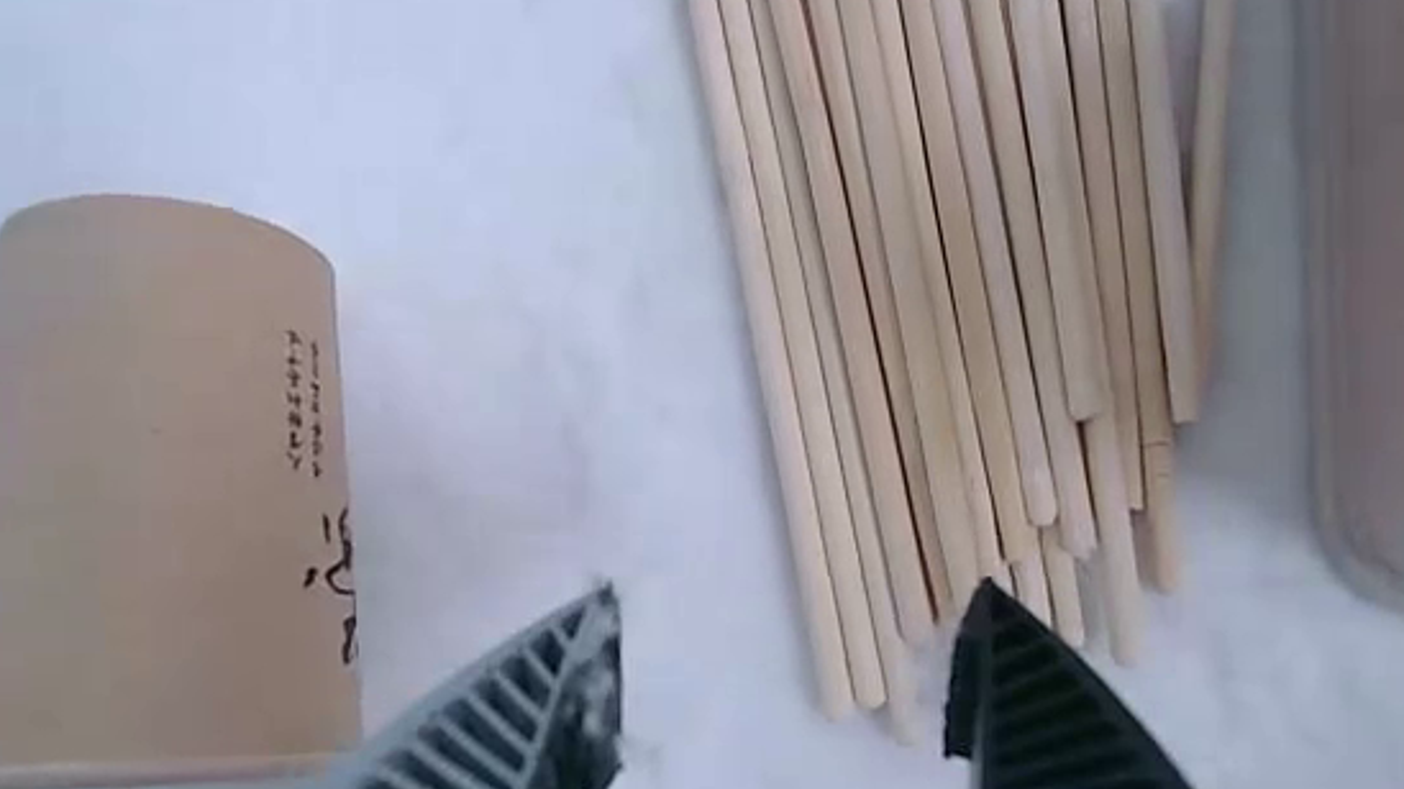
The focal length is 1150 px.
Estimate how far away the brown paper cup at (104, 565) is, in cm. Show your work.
Physical size ~ 7.9 cm
Endpoints: (90, 198), (113, 781)
Size in pixels = sqrt((113 - 90)**2 + (781 - 198)**2) = 583 px
Distance = focal length * physical size / size in pixels = 1150 * 7.9 / 583 = 15.6 cm
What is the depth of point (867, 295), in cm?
20.8
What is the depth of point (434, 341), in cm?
21.5
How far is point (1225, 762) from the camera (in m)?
0.192
